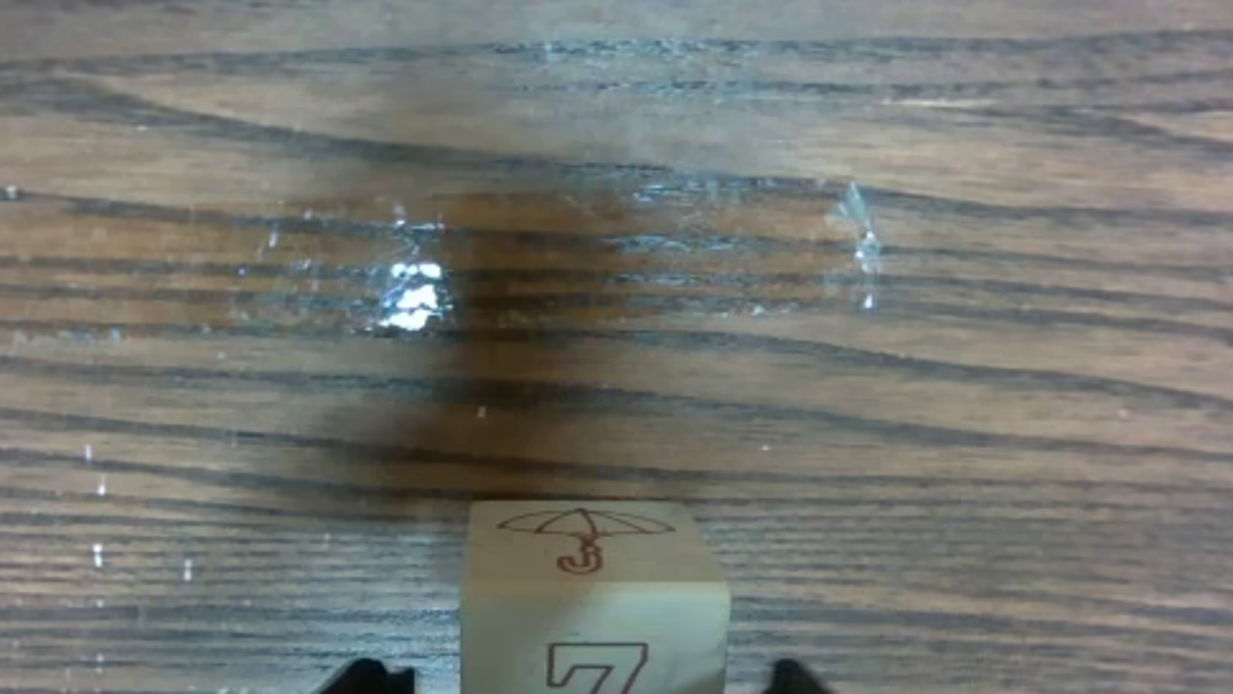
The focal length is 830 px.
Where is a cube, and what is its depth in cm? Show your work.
Location: (596, 588)
Opposite edges: (463, 655), (725, 655)
Size in the image = 725 − 463 = 262 px
Physical size ≈ 2.9 cm
Distance from the camera = focal length × physical size / size in the image = 830 × 2.9 / 262 = 9.2 cm
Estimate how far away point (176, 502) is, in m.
0.118
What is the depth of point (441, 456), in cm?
11.8
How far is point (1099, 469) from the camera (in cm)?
12.3
